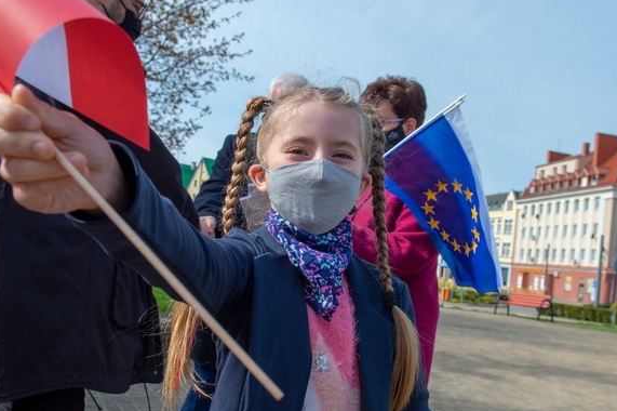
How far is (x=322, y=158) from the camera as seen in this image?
1.60 meters

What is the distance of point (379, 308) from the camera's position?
1.67 m

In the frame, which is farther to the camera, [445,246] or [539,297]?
[539,297]

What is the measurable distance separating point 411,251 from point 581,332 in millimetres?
20298

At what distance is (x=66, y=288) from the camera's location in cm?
194

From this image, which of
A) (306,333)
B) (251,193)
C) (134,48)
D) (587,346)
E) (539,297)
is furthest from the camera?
(539,297)

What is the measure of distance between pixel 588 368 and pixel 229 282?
464 inches

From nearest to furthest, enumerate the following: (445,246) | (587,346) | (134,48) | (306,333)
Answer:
1. (134,48)
2. (306,333)
3. (445,246)
4. (587,346)

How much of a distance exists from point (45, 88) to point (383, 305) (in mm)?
1011

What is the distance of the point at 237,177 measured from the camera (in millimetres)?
1810

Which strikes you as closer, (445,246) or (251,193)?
(251,193)

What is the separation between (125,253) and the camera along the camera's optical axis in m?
1.03

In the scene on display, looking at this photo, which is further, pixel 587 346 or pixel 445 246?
pixel 587 346

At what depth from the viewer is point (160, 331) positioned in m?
2.19

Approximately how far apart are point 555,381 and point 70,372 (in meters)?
9.18

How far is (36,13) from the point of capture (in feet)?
3.02

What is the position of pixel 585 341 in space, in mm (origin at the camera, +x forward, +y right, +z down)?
(17413, 7548, 3708)

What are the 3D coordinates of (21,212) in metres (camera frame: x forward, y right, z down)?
(1.93, -0.87, 0.02)

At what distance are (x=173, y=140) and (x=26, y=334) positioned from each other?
44.3ft

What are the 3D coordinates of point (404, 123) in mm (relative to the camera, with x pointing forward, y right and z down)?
(3113, 460, -388)

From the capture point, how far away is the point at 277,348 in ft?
4.56

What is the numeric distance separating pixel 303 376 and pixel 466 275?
1820mm

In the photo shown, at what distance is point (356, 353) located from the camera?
63.7 inches
